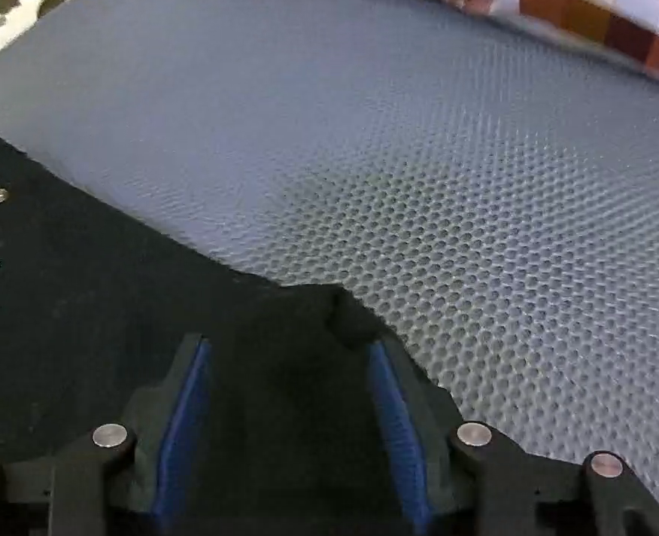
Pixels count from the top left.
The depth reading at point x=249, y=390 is 0.153 m.
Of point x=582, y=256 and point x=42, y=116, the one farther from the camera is point x=42, y=116.
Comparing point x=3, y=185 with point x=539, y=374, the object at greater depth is point x=3, y=185.
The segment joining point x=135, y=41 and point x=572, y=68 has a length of 0.368 m.
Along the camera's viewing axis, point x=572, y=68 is 0.248 m out.
